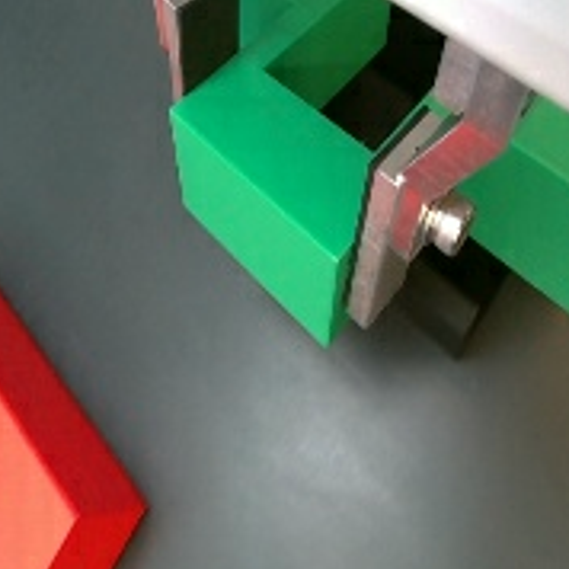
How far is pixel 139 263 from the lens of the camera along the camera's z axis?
246mm

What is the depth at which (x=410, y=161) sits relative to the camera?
4.46 inches

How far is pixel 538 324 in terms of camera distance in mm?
194

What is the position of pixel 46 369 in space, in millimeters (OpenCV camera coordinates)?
(-118, 31, 239)

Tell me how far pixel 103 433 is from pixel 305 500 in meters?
0.10

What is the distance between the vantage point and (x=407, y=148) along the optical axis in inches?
4.56

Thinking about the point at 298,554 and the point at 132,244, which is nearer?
the point at 298,554

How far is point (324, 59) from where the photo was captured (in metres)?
0.19

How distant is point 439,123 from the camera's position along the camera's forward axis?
0.12 metres

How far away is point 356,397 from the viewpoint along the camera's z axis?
0.21m

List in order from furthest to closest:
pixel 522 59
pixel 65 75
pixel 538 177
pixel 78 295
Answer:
pixel 65 75
pixel 78 295
pixel 538 177
pixel 522 59

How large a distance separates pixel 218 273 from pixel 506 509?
0.453 feet

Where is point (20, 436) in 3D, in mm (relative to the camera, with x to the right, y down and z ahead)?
(-101, 44, 183)

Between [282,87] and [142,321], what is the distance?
120 millimetres

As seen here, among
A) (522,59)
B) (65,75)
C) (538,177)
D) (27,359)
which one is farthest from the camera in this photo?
(65,75)

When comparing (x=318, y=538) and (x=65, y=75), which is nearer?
(x=318, y=538)

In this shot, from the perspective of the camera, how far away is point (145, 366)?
0.769 feet

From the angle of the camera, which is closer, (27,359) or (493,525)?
(493,525)

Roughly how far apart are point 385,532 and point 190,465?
86mm

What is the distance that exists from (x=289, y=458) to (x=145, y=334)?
8.3 centimetres

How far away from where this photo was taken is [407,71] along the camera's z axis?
214mm

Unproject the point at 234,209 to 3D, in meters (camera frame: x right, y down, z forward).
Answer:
(-0.015, -0.017, 0.154)
